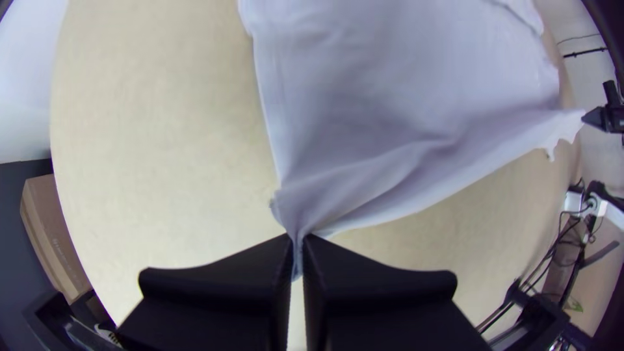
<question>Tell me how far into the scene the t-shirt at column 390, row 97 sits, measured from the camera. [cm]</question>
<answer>17.0 centimetres</answer>
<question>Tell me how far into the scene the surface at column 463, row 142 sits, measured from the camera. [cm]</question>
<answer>17.6 centimetres</answer>
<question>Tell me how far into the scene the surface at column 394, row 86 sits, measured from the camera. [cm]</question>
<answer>16.9 centimetres</answer>
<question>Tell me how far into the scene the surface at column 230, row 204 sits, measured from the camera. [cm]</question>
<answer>17.1 centimetres</answer>
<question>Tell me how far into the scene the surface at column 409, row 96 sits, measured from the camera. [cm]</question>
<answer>17.1 centimetres</answer>
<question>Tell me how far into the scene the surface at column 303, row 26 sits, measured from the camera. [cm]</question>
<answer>15.6 centimetres</answer>
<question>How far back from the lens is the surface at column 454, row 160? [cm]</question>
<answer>17.4 centimetres</answer>
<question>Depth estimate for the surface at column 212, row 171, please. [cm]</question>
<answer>16.8 centimetres</answer>
